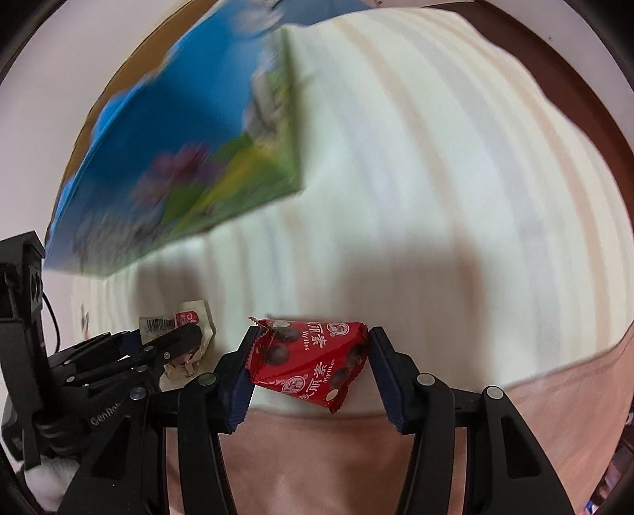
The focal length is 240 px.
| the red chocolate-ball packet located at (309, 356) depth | 0.106 m. |
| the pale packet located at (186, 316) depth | 0.172 m. |
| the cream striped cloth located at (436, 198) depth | 0.122 m. |
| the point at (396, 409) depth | 0.068 m. |
